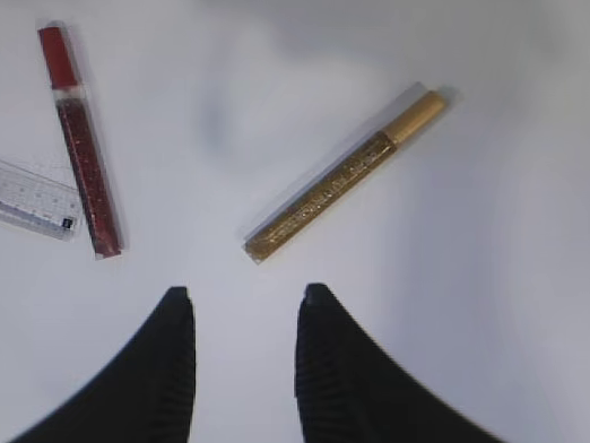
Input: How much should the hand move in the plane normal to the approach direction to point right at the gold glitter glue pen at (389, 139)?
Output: right: 7.9 centimetres and down: 2.4 centimetres
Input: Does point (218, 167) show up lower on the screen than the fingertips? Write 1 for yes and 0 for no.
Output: 0
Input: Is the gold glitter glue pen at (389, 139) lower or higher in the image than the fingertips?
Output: higher
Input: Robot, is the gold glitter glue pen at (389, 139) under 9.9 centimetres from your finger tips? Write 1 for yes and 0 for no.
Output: 0
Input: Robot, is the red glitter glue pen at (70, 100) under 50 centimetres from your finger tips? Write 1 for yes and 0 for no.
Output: 1
